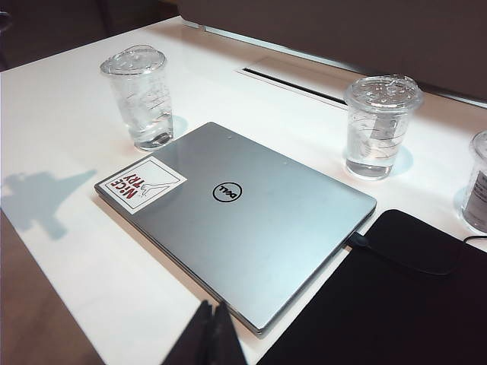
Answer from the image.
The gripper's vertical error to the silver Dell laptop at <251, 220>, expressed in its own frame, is 184 mm down.
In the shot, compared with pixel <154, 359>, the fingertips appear higher.
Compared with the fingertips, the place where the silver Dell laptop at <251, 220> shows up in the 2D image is higher.
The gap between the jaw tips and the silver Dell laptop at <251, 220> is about 332 mm.
